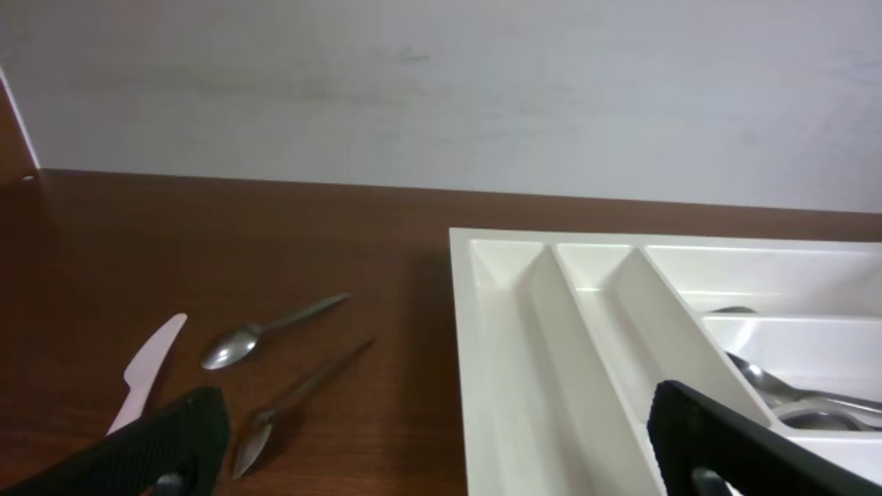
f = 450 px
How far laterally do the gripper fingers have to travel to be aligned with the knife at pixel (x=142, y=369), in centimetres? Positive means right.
-21.3

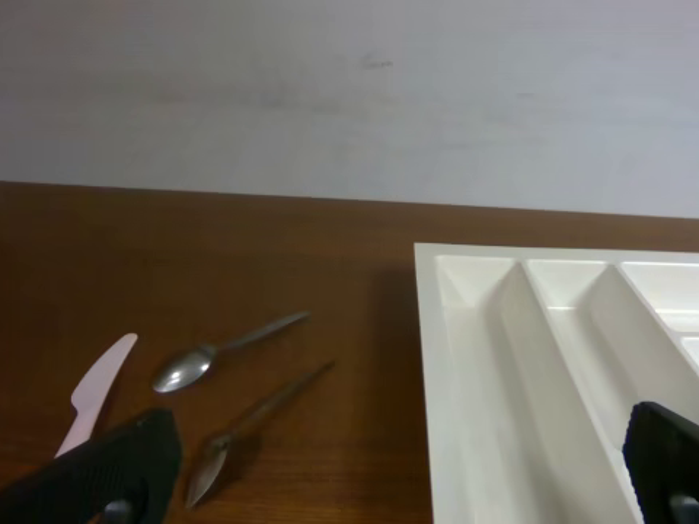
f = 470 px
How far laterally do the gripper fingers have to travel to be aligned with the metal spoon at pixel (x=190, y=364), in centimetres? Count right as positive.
-15.0

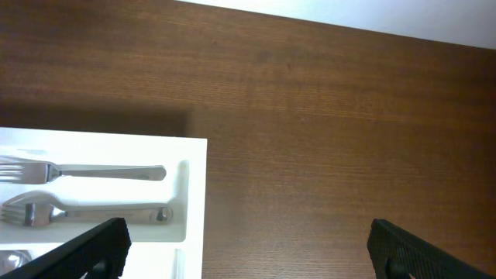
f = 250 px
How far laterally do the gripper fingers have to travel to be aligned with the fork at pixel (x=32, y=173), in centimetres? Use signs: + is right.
-25.5

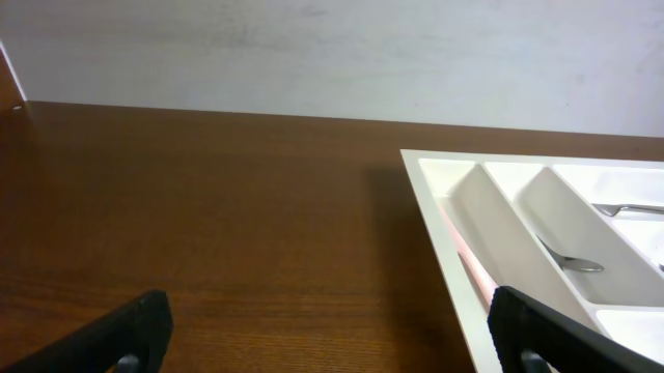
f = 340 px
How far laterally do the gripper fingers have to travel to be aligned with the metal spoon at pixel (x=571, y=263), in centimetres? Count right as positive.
+23.0

